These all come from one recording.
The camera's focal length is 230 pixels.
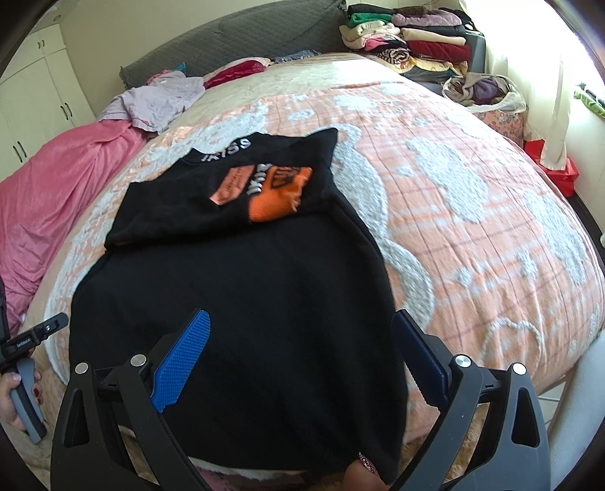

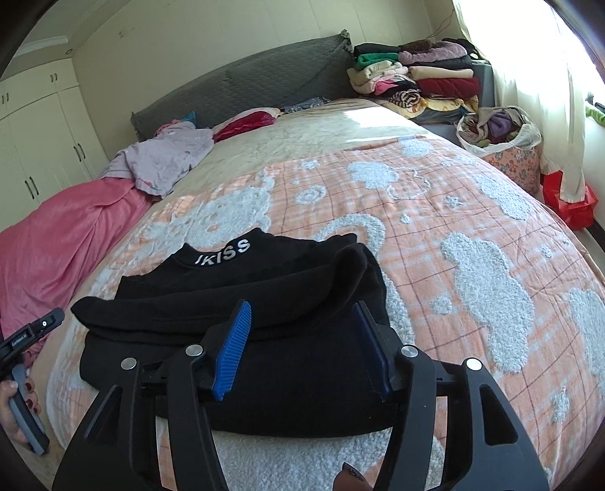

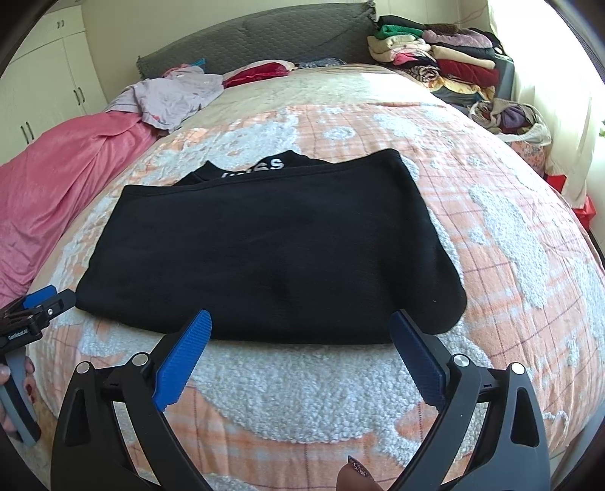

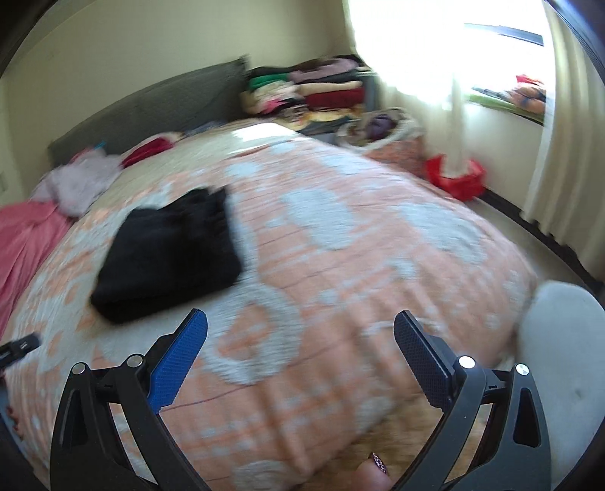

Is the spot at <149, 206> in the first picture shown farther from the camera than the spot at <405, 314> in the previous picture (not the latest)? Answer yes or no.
yes
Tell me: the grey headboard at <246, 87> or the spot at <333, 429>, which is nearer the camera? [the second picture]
the spot at <333, 429>
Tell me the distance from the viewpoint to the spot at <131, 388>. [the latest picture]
roughly 0.047 m
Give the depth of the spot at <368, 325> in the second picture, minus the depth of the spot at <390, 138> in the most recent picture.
-1.158 m
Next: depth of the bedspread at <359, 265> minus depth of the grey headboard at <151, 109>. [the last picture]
roughly -1.210 m
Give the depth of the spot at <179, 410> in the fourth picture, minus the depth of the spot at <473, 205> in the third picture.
-0.074 m
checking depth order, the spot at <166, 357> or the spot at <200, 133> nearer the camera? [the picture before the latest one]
the spot at <166, 357>
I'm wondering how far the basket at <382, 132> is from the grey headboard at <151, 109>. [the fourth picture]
roughly 1.899 m
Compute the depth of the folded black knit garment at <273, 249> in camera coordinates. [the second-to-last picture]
roughly 0.194 m
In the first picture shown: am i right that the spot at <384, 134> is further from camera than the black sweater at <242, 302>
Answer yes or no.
yes
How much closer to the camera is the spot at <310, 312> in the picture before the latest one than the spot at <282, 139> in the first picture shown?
0.198 m
